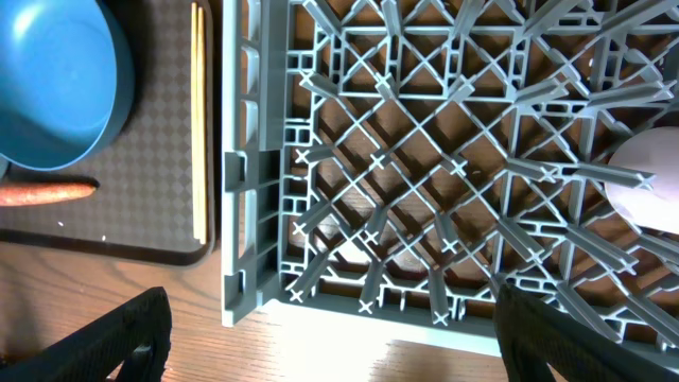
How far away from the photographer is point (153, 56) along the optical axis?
357 mm

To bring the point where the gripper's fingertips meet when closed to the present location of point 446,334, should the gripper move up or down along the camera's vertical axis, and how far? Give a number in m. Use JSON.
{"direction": "down", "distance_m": 0.095}

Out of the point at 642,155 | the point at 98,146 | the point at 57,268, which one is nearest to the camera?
the point at 642,155

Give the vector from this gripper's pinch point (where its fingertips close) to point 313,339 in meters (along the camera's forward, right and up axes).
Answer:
(0.278, -0.024, -0.127)

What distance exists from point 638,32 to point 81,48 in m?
0.518

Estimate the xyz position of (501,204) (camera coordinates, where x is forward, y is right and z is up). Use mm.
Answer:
(298, 144, -13)

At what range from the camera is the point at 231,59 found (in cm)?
24.0

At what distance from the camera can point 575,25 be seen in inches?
10.41

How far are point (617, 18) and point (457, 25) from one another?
10.6cm

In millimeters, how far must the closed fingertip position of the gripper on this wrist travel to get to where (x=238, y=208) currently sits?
185

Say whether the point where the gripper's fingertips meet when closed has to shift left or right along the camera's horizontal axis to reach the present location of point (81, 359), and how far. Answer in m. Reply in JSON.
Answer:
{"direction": "left", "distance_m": 0.046}

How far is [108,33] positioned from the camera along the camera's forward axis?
310 mm

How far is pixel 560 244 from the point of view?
0.964ft

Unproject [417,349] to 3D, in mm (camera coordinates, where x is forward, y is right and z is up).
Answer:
(348, 83, -163)

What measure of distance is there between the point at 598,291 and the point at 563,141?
0.137 m

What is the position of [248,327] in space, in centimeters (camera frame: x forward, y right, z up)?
(38.7, -9.9, -15.6)

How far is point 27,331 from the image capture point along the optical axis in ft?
1.539

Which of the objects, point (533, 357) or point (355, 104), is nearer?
point (533, 357)

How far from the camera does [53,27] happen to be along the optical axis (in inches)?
14.58

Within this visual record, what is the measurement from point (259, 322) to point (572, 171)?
1.114ft

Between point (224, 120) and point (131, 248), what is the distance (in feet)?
0.843

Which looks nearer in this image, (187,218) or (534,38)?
(534,38)

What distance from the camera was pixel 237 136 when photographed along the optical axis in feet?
0.825

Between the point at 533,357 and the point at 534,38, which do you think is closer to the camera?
the point at 533,357

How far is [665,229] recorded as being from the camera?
0.232m

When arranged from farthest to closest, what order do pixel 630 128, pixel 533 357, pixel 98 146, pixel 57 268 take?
1. pixel 57 268
2. pixel 98 146
3. pixel 630 128
4. pixel 533 357

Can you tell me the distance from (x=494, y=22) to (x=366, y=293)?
0.791ft
